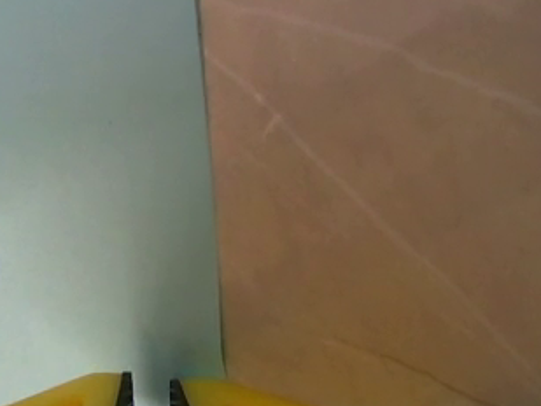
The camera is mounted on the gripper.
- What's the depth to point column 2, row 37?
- 7.2 centimetres, roughly.
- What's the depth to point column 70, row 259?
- 8.8 centimetres, roughly.
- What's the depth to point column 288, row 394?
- 8.2 centimetres, roughly.
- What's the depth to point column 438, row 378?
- 6.8 centimetres, roughly.
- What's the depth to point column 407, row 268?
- 6.4 centimetres, roughly.
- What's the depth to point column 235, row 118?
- 6.6 centimetres, roughly.
